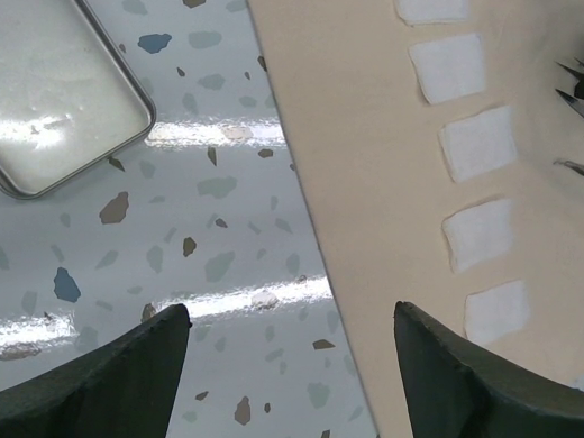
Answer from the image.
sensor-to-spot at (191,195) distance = 28cm
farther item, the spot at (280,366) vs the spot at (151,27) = the spot at (280,366)
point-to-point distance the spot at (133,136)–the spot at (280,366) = 18cm
